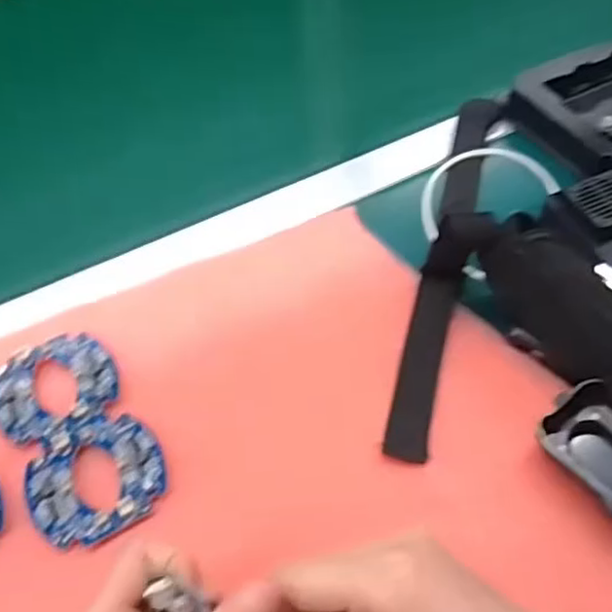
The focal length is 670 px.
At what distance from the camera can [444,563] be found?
0.233 m

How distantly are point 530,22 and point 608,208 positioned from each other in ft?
2.421

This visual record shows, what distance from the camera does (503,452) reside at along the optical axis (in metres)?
0.352

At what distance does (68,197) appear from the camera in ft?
3.532

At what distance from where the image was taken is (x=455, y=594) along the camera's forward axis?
0.737 feet

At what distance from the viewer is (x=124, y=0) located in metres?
1.008

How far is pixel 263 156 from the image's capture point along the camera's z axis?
45.20 inches

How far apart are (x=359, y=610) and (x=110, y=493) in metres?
0.170

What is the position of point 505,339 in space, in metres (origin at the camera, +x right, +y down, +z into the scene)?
(0.122, 0.021, 0.395)

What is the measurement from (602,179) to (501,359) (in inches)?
5.91

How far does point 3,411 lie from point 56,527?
7.9 centimetres

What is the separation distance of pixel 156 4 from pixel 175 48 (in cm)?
6.2

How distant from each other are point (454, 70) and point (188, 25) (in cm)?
41.4

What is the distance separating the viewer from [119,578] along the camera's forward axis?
264 mm

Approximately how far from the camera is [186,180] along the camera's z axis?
1.137 m

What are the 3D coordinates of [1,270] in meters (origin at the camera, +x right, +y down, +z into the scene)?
(-0.470, -0.051, 1.134)

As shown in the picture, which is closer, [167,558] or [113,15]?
[167,558]

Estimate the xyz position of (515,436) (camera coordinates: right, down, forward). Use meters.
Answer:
(0.115, 0.072, 0.353)

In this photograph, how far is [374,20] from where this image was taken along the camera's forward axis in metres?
1.077
